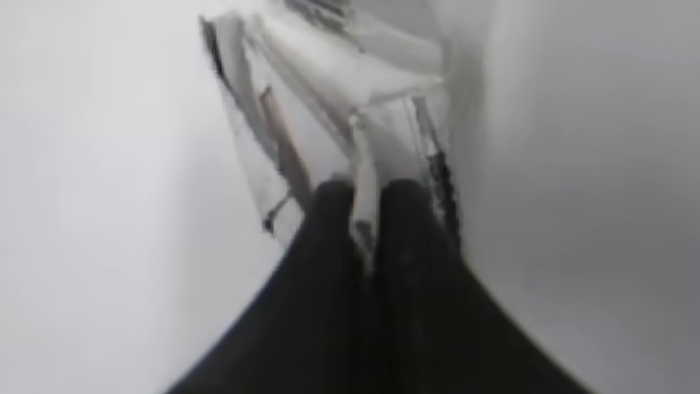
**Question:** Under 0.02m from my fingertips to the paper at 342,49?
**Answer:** no

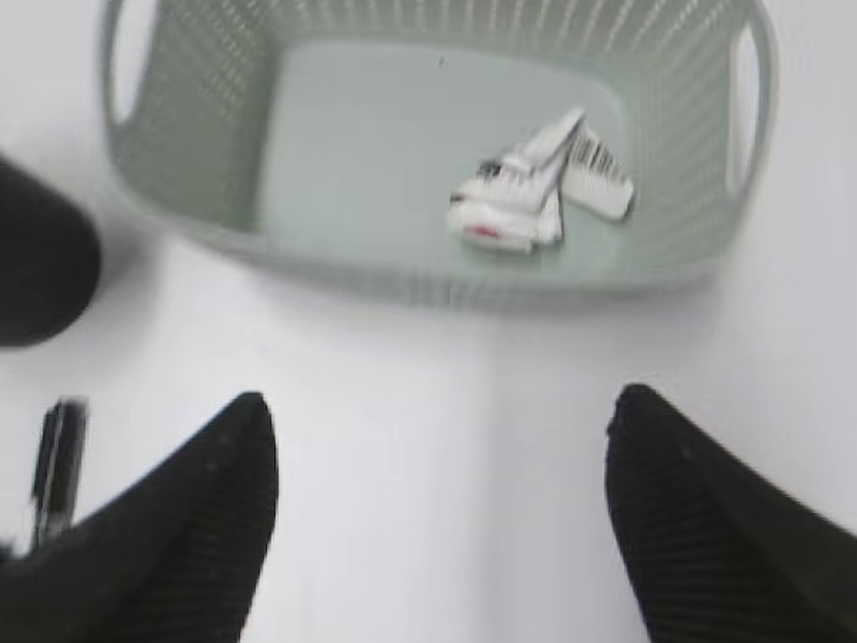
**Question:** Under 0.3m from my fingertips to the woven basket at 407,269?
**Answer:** yes

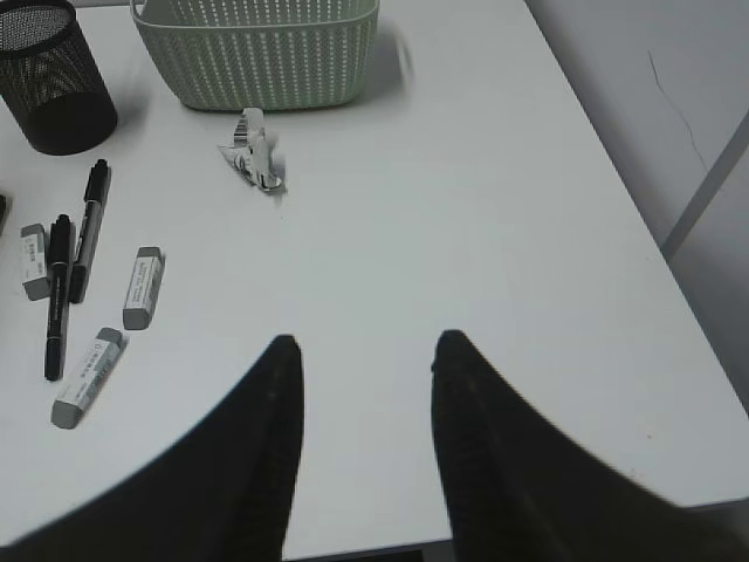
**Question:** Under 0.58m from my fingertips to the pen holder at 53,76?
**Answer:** yes

